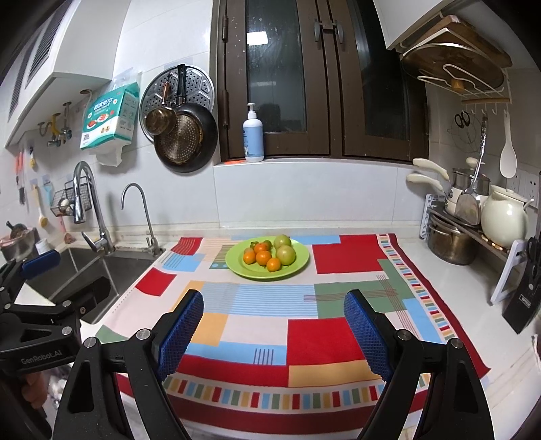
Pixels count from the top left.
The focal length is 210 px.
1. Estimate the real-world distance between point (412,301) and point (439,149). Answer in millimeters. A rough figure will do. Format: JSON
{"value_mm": 550}
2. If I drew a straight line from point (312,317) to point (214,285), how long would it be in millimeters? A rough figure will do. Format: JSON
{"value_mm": 235}
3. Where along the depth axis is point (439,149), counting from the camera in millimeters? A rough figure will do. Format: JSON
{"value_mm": 516}
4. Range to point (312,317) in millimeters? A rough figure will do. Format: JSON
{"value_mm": 353}
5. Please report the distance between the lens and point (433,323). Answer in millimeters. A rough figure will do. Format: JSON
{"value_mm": 284}
